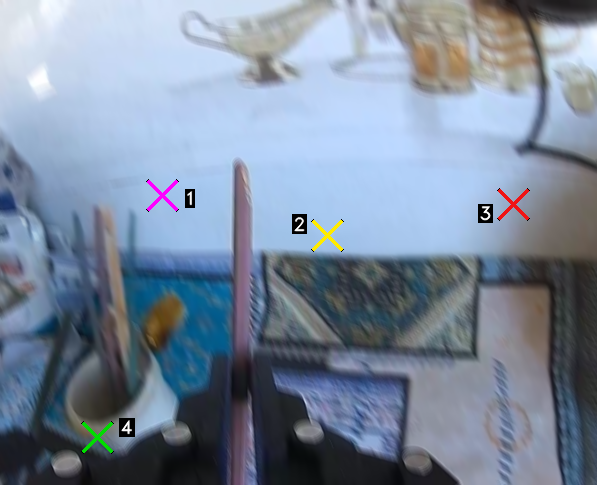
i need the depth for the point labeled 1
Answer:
37.9 centimeters.
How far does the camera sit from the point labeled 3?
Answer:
29.5 centimeters.
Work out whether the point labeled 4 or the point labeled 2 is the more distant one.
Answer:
The point labeled 2.
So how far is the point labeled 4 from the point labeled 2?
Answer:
29.1 centimeters.
